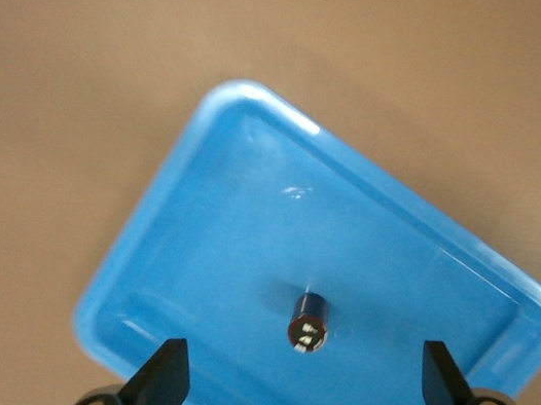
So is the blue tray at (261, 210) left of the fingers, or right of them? left
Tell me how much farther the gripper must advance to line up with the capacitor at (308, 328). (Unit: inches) 5.1
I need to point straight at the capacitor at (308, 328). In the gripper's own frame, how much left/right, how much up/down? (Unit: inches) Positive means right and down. -0.3, 1.4
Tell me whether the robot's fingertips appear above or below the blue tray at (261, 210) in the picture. Below.
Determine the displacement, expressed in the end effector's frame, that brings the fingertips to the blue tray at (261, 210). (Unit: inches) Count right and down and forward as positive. -1.8, -1.9, 6.7
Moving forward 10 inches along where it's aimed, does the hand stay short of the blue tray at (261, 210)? Nope.
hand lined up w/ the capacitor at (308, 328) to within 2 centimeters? Nope.
